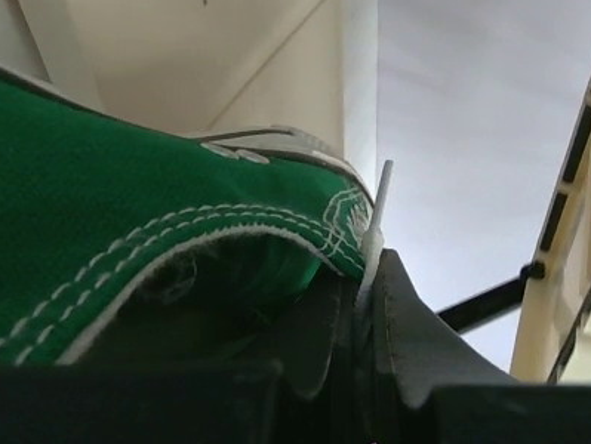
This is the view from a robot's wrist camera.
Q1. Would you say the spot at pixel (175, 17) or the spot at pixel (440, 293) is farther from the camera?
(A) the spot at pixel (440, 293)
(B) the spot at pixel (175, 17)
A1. (A)

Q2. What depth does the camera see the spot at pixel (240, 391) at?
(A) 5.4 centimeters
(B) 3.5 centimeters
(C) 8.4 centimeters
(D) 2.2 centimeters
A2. (B)

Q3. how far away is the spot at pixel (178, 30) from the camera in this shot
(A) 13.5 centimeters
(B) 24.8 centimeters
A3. (B)

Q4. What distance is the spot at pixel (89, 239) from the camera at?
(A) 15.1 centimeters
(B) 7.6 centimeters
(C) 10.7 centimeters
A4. (C)

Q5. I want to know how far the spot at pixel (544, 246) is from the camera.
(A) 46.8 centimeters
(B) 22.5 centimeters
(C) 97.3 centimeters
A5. (A)

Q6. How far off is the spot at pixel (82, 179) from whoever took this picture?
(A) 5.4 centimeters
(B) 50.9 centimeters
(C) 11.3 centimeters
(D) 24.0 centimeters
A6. (C)

